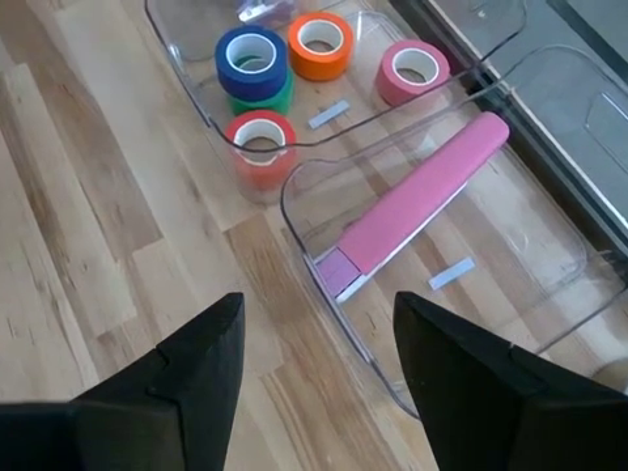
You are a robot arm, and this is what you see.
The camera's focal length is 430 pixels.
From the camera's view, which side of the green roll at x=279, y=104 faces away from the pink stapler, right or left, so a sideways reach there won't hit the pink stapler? left
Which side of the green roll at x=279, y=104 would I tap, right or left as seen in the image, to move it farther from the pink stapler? right
